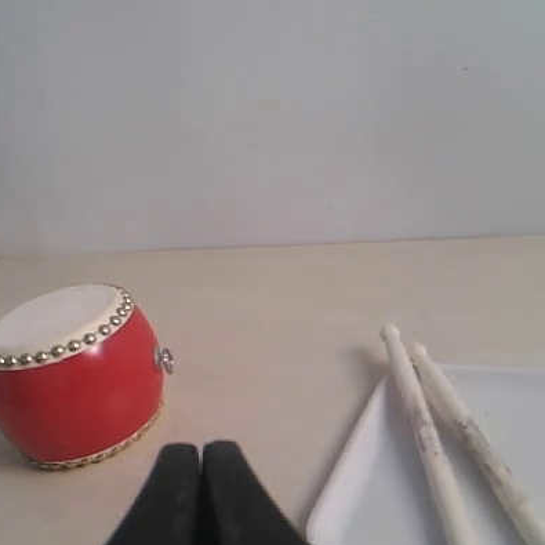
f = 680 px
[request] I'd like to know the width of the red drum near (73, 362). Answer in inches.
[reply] Roughly 5.4in.
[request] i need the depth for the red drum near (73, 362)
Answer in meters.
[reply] Roughly 0.475m.
